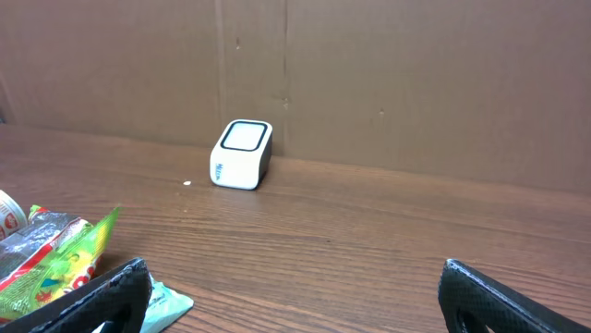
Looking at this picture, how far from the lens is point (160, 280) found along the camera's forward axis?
331 millimetres

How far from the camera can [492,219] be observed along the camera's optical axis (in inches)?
18.07

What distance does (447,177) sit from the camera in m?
0.59

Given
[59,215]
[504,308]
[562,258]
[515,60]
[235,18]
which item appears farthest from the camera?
[235,18]

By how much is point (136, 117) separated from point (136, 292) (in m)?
0.73

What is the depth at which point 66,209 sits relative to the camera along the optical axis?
452 millimetres

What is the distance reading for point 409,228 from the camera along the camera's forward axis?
43.3 cm

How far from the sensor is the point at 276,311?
0.986 feet

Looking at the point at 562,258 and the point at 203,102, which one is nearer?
the point at 562,258

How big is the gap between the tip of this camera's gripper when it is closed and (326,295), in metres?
0.25

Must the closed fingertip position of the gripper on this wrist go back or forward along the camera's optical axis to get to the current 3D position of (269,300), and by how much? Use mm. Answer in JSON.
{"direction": "forward", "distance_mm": 217}

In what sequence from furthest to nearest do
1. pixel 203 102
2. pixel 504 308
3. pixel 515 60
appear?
pixel 203 102 > pixel 515 60 > pixel 504 308

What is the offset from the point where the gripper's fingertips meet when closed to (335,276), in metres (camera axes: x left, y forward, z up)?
(-0.050, 0.251, -0.093)

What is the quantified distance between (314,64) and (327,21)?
7.7 cm

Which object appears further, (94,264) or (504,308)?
(94,264)

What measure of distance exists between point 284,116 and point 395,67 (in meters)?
0.23

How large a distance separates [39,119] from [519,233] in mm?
1104

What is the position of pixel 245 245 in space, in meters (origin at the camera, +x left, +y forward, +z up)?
(0.062, 0.391, -0.105)

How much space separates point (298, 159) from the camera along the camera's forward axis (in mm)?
650

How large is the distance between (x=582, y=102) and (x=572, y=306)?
0.36 meters

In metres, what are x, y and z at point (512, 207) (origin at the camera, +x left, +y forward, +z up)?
(-0.366, 0.495, -0.071)

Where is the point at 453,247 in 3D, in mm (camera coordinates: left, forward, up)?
(-215, 397, -109)

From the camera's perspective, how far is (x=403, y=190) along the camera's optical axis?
53.7 centimetres

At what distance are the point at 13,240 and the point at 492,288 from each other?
410mm

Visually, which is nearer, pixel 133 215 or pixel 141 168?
pixel 133 215

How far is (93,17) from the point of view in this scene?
650mm

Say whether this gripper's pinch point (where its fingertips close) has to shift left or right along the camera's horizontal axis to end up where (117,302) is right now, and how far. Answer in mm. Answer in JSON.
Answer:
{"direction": "left", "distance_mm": 46}
